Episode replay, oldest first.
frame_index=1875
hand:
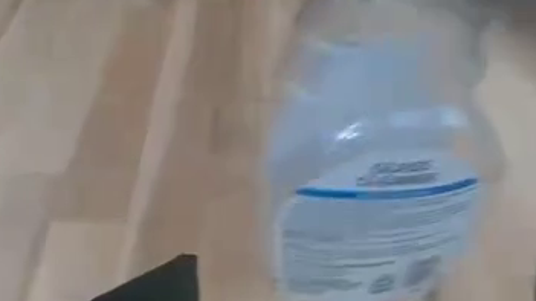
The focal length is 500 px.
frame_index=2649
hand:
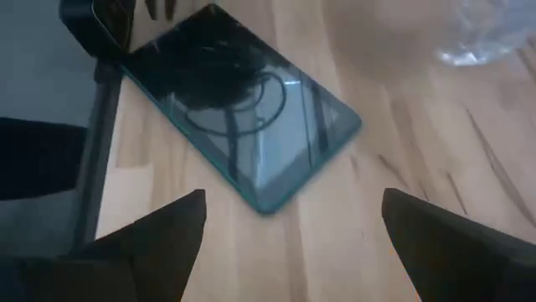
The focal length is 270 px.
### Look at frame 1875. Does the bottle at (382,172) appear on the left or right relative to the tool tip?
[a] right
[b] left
[a]

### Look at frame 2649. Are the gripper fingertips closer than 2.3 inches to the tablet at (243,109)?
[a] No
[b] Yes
[a]

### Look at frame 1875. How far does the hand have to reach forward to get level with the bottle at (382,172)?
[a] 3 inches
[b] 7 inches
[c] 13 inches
[a]

